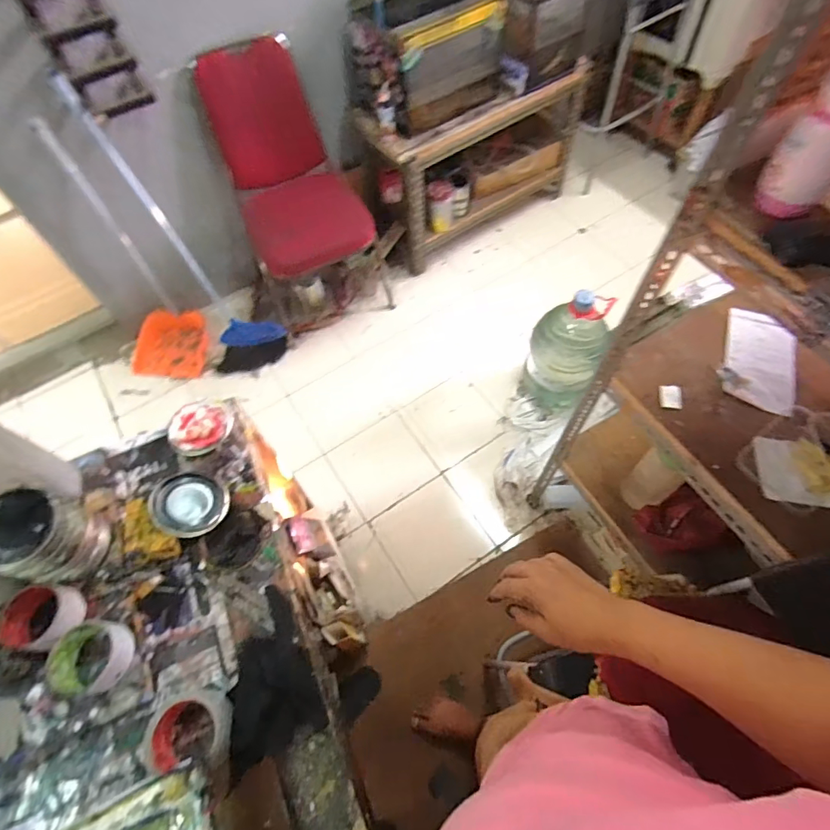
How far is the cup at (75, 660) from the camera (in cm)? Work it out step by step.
Edges: (47, 657), (135, 657)
Actual size ≈ 11.5 cm
Apparent size = 135 - 47 = 88 px
Focal length ≈ 470 px
Depth = focal length × actual size / apparent size = 470 × 11.5 / 88 = 61.4 cm
